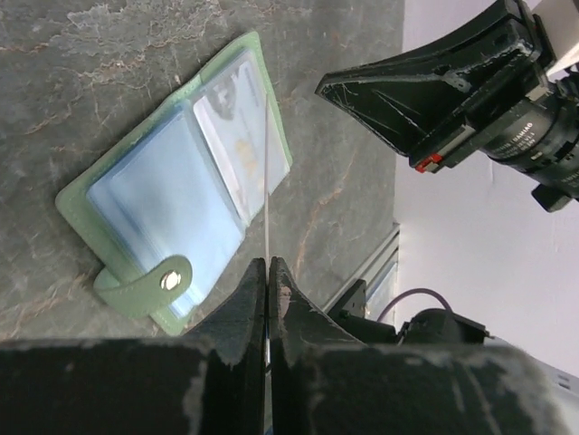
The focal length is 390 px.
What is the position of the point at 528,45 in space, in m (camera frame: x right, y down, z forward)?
(0.128, -0.092, 0.214)

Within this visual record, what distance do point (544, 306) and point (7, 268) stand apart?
70.7 centimetres

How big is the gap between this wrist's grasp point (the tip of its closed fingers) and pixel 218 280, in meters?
0.112

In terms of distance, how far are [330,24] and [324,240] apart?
0.666 feet

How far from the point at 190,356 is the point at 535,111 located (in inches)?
10.80

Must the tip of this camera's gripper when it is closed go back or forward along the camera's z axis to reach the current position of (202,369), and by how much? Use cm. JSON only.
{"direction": "back", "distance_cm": 11.6}

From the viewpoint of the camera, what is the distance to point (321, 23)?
1.098 ft

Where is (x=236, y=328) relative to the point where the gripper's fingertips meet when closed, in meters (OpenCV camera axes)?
(-0.003, 0.004, -0.067)

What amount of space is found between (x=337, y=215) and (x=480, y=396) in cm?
39.8

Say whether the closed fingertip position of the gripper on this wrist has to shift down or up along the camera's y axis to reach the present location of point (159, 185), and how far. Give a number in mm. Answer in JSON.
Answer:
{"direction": "up", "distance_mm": 34}

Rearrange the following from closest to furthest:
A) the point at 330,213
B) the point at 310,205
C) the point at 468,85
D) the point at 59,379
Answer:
the point at 59,379 < the point at 468,85 < the point at 310,205 < the point at 330,213

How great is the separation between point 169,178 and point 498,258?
0.600m

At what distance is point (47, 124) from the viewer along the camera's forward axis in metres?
0.144

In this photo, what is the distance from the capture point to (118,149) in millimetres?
170

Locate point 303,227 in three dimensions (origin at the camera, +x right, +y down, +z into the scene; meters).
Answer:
(0.012, 0.009, 0.354)

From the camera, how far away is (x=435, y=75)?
0.785 feet

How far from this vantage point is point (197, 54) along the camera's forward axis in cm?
20.9

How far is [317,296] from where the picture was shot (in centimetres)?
40.4

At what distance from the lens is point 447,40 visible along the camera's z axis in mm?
250

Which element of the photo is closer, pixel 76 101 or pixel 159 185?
pixel 76 101

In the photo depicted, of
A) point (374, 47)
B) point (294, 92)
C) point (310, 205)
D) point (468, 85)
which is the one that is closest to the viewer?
point (468, 85)

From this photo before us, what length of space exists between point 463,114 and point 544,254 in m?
0.464

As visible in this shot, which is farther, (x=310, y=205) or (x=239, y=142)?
(x=310, y=205)

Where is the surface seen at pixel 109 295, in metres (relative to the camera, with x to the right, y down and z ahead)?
(-0.081, 0.035, 0.172)

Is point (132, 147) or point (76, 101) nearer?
point (76, 101)

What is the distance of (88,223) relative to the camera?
161mm

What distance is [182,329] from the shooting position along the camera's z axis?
22.1cm
